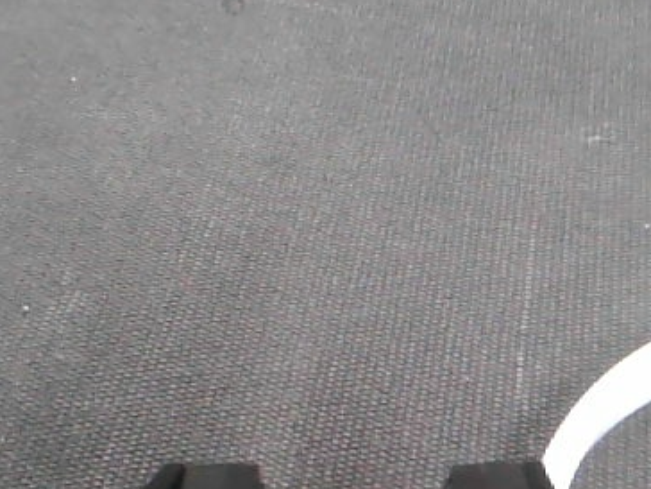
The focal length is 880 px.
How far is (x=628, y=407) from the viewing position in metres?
0.221

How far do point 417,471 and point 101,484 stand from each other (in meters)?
0.078

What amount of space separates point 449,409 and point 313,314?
0.148ft

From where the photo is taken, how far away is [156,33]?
0.986 feet

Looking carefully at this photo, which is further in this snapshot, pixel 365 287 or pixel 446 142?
pixel 446 142

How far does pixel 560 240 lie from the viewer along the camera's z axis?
257 mm

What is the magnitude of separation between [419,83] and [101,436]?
0.489ft

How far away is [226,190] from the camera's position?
0.874 feet

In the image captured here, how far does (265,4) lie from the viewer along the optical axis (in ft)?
1.015

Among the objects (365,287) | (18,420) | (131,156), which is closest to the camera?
(18,420)

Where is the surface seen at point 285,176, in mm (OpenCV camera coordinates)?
(-12, -21, 270)

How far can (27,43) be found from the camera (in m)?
0.296

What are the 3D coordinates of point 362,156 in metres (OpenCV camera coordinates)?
(0.011, -0.027, 0.274)

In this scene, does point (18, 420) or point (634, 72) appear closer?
point (18, 420)

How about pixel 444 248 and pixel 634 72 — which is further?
pixel 634 72

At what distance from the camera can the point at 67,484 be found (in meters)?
0.216

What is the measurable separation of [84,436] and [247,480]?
5.44 inches

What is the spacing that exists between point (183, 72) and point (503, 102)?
0.342 feet

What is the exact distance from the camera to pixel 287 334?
0.788 feet

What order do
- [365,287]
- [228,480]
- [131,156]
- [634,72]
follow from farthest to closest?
1. [634,72]
2. [131,156]
3. [365,287]
4. [228,480]

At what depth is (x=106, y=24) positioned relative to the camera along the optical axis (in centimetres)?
30.2

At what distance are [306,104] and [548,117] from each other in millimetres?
77

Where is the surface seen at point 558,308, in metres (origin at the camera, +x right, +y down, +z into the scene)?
(0.065, 0.018, 0.244)
